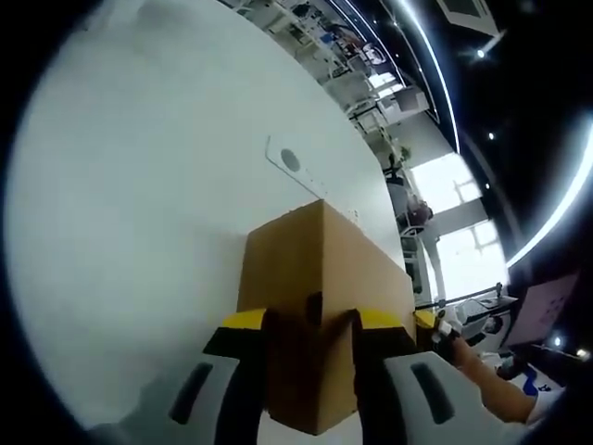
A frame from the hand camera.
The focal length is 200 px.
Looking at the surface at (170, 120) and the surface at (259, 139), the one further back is the surface at (259, 139).
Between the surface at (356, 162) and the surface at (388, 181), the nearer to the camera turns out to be the surface at (356, 162).
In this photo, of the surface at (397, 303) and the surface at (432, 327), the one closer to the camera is the surface at (397, 303).
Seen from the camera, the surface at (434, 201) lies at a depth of 4666 millimeters.
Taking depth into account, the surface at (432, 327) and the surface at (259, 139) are 422 millimeters apart.
